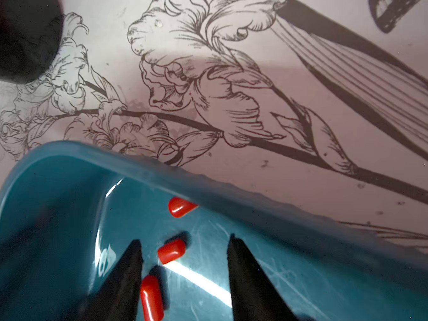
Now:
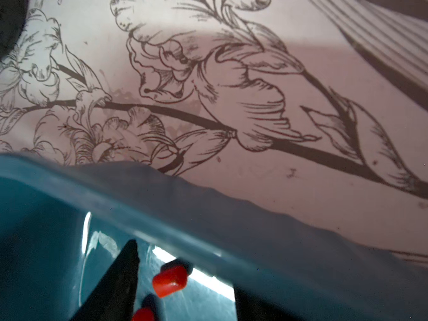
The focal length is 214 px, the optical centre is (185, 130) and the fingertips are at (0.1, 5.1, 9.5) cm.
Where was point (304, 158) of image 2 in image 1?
[274, 152]
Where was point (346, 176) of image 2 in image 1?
[304, 165]
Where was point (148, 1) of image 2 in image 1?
[156, 33]
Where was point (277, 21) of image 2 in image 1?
[253, 49]
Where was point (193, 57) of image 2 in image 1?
[190, 75]
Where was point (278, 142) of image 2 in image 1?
[254, 140]
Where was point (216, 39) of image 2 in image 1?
[208, 62]
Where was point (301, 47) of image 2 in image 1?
[270, 68]
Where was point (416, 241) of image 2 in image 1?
[356, 214]
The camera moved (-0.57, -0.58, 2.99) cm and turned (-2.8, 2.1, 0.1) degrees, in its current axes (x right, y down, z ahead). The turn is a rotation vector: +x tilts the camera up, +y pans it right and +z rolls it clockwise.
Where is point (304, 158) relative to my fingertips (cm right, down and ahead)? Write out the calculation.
Same point in image 1: (274, 152)
Lens distortion: small
With the camera's turn undone = (274, 152) rotated by (2.8, -2.1, -0.1) degrees = (265, 141)
Disparity in x = 265 − 304 = -39 px
Pixels from centre = 265 − 185 = 80 px
Depth = (focal length × move right − pixels from centre × move ahead) ÷ disparity = (214 × (-0.57) − 80 × 2.99) ÷ (-39) = (-121.98 − 239.2) ÷ (-39) = -361.18 ÷ (-39) = 9.3 cm
Right of the camera = (x − centre x) × depth ÷ focal length = (304 − 185) × 9.3 ÷ 214 = 5.2 cm
Down from the camera = (y − centre y) × depth ÷ focal length = (158 − 130) × 9.3 ÷ 214 = 1.2 cm
From the fingertips = (right, down, depth) − fingertips = (5.2, 1.2, 9.3) − (0.1, 5.1, 9.5) = (5.1, -3.9, -0.2) cm
Between the fingers? no
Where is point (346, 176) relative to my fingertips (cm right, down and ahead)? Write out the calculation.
Same point in image 1: (304, 165)
Lens distortion: small
With the camera's turn undone = (304, 165) rotated by (2.8, -2.1, -0.1) degrees = (293, 154)
Disparity in x = 293 − 346 = -53 px
Pixels from centre = 293 − 185 = 108 px
Depth = (focal length × move right − pixels from centre × move ahead) ÷ disparity = (214 × (-0.57) − 108 × 2.99) ÷ (-53) = (-121.98 − 322.92) ÷ (-53) = -444.9 ÷ (-53) = 8.4 cm
Right of the camera = (x − centre x) × depth ÷ focal length = (346 − 185) × 8.4 ÷ 214 = 6.3 cm
Down from the camera = (y − centre y) × depth ÷ focal length = (176 − 130) × 8.4 ÷ 214 = 1.8 cm
From the fingertips = (right, down, depth) − fingertips = (6.3, 1.8, 8.4) − (0.1, 5.1, 9.5) = (6.2, -3.3, -1.1) cm
Between the fingers? no
